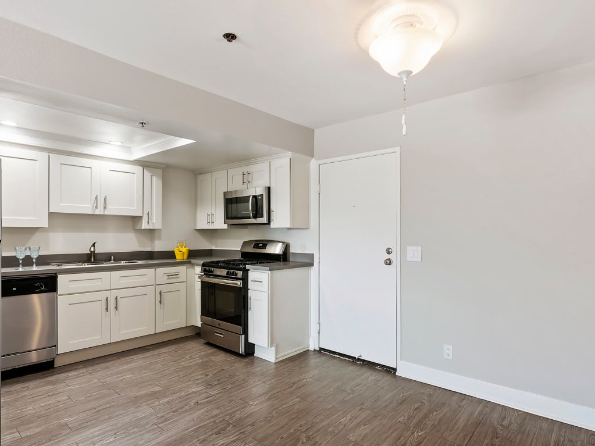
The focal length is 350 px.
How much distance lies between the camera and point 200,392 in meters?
2.86

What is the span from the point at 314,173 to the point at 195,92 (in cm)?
158

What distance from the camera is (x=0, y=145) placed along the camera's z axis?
3.44 m

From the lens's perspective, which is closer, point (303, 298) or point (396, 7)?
point (396, 7)

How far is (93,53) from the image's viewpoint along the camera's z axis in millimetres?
2328

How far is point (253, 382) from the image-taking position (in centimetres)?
304

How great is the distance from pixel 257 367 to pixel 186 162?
2.58 meters

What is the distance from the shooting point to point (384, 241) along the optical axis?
3.34 metres

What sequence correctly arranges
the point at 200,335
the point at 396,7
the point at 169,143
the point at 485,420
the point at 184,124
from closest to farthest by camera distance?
1. the point at 396,7
2. the point at 485,420
3. the point at 184,124
4. the point at 169,143
5. the point at 200,335

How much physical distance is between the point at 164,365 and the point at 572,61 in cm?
415

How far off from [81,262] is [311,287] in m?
2.61

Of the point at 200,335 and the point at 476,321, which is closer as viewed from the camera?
the point at 476,321

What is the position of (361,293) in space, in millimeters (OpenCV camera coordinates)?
(651, 717, 3522)

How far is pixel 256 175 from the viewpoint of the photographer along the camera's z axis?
13.7 ft

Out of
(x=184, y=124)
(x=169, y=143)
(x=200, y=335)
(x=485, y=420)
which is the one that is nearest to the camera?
(x=485, y=420)

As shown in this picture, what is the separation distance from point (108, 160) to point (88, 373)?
7.48 feet

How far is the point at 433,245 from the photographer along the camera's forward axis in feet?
9.86

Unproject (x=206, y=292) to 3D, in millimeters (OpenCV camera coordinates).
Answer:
(-1041, 801, 4099)

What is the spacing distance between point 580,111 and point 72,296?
450 cm

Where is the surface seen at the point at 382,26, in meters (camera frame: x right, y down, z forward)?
(0.48, -1.09, 1.95)

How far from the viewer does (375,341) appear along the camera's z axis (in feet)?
11.1

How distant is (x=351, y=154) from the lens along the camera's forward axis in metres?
3.64

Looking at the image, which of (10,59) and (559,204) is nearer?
(10,59)
